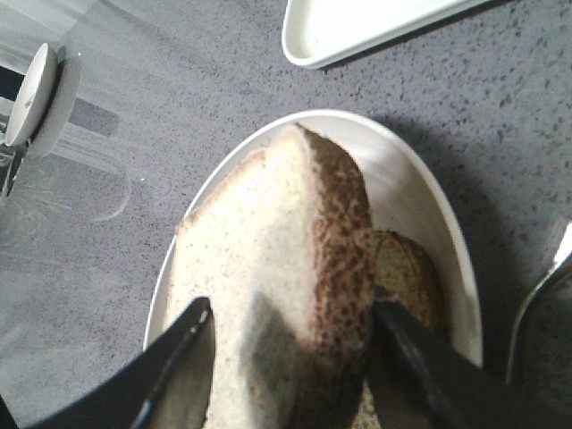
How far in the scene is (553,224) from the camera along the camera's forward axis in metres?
0.139

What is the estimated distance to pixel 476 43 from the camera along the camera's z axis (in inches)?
7.04

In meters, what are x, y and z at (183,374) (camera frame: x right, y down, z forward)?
(-0.018, 0.031, 0.080)

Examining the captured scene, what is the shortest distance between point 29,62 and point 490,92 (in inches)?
44.67

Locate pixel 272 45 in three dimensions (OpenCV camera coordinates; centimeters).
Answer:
(-0.7, -10.6, 29.4)

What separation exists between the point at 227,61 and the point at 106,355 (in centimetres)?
24.1

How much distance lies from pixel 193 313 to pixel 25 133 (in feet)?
2.861

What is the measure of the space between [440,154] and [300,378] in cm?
12.1

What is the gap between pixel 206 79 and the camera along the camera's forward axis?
0.353 metres

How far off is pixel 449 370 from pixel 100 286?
0.366 meters

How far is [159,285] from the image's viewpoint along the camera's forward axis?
0.261m

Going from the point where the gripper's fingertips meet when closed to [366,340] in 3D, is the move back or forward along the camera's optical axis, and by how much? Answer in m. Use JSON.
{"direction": "back", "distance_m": 0.030}

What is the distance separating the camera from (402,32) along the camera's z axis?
0.657 feet

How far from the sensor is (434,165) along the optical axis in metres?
0.177

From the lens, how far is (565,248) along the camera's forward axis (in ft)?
0.441

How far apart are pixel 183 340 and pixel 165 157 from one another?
0.965ft

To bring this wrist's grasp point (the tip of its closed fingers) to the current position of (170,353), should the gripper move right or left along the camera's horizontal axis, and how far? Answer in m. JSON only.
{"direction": "left", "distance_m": 0.025}

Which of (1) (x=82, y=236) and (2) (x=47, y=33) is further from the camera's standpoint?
(2) (x=47, y=33)

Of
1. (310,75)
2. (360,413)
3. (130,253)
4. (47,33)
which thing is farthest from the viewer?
(47,33)

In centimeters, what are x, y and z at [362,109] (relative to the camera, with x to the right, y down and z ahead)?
(3.9, -4.6, 21.5)

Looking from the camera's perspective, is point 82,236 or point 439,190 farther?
point 82,236

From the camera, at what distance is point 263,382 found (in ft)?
0.333

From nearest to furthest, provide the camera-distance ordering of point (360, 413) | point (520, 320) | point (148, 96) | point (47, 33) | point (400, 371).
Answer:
1. point (400, 371)
2. point (360, 413)
3. point (520, 320)
4. point (148, 96)
5. point (47, 33)

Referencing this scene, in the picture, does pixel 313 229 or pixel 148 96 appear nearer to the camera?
pixel 313 229

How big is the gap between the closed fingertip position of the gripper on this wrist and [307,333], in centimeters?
3.2

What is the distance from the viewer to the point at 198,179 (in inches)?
12.33

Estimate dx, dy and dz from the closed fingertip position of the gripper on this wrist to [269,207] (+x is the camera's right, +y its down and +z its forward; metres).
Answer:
(-0.007, -0.031, 0.004)
